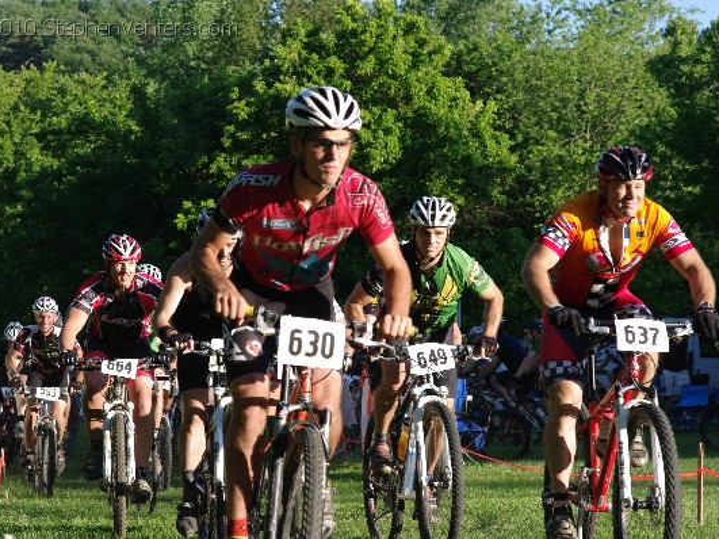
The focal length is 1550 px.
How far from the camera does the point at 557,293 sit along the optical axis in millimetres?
8166

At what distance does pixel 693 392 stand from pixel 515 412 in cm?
518

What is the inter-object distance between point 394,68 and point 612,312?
39601 mm

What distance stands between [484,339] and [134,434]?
3.19 metres

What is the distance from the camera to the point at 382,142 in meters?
45.1

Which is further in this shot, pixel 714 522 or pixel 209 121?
pixel 209 121

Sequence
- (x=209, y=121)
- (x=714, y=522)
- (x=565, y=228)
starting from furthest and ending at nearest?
(x=209, y=121), (x=714, y=522), (x=565, y=228)

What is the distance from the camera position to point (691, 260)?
784cm

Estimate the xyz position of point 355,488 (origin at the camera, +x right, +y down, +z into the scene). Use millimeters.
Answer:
(-37, 1973, 13977)

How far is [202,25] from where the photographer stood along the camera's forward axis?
70422mm

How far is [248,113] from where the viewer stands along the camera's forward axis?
44.4 meters

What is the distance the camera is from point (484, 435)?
2003cm

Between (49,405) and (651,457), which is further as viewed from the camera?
(49,405)

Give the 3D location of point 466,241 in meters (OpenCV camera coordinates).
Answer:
(3.26, -0.85, 47.23)

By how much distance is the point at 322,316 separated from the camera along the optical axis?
282 inches

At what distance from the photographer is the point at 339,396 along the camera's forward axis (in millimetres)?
7062

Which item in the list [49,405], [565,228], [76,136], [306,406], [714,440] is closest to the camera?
[306,406]

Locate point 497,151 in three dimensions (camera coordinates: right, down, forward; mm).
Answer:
(4304, -3692, 48291)

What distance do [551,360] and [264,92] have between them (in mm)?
37282

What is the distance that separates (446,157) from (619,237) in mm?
39236

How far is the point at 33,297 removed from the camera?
49290 mm

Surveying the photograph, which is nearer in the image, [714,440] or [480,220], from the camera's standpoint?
[714,440]

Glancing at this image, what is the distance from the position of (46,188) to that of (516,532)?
133ft
